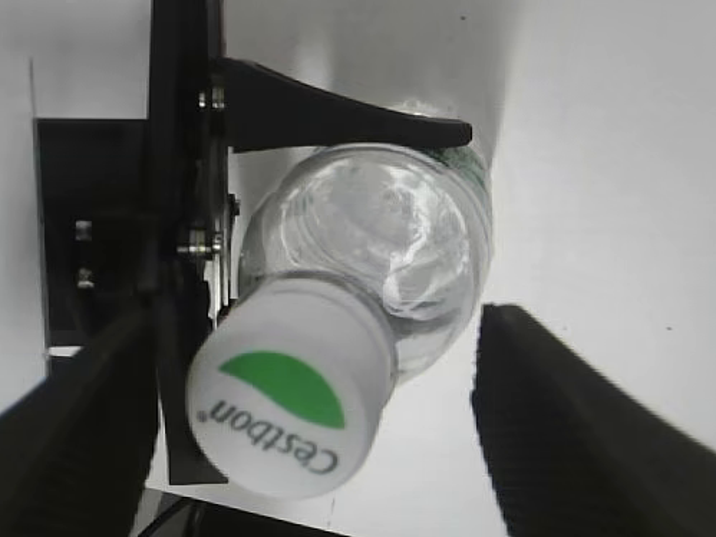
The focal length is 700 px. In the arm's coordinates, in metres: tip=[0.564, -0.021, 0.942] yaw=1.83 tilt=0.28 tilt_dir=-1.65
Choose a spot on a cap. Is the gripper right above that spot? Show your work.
Cap: at (290, 382)
Spot straight below the gripper: (317, 360)
Error right in the image ≈ -0.002 m
Error up in the image ≈ 0.001 m
Image right, in the arm's axes = (cos(yaw), sin(yaw)) = (cos(1.83), sin(1.83)) = (-0.256, 0.967)
Image up, in the arm's axes = (-sin(yaw), cos(yaw)) = (-0.967, -0.256)
Move = error right · image right + error up · image up = -0.002 · (-0.256, 0.967) + 0.001 · (-0.967, -0.256) = (0.000, -0.002) m
New position = tip + move = (0.564, -0.021) + (0.000, -0.002) = (0.564, -0.023) m
Length of the move = √(0.000² + (-0.002)²) = 0.002 m
Lined up (within 0.02 m)? 0.002 < 0.02, so yes
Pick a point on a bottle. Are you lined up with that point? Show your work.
Bottle: at (365, 260)
Spot straight below the gripper: (317, 360)
Error right in the image ≈ -0.001 m
Error up in the image ≈ -0.005 m, ignoring height (the point only appears above the landing spot because of the viewpoint)
Image right, in the arm's axes = (cos(yaw), sin(yaw)) = (cos(1.83), sin(1.83)) = (-0.256, 0.967)
Image up, in the arm's axes = (-sin(yaw), cos(yaw)) = (-0.967, -0.256)
Move = error right · image right + error up · image up = -0.001 · (-0.256, 0.967) + (-0.005) · (-0.967, -0.256) = (0.005, 0.000) m
New position = tip + move = (0.564, -0.021) + (0.005, 0.000) = (0.569, -0.021) m
Length of the move = √(0.005² + 0.000²) = 0.005 m
Lined up (within 0.02 m)? 0.005 < 0.02, so yes
